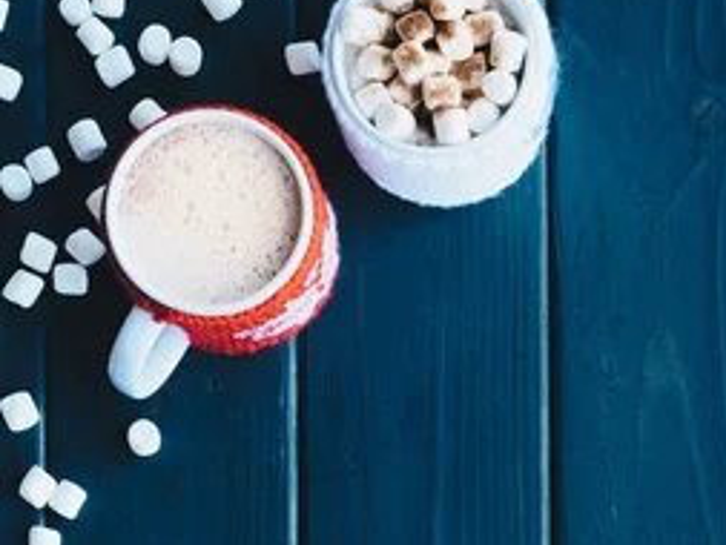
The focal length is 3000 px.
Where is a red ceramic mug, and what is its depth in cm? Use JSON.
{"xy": [176, 296], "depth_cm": 112.2}
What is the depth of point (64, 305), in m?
1.194
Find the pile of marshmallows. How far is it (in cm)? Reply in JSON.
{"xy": [431, 58], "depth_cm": 112.6}
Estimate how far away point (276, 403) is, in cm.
119.3
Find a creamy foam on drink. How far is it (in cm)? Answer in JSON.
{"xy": [208, 216], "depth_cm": 112.6}
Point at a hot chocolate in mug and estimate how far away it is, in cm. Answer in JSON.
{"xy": [431, 159], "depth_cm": 113.2}
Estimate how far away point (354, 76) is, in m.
1.132
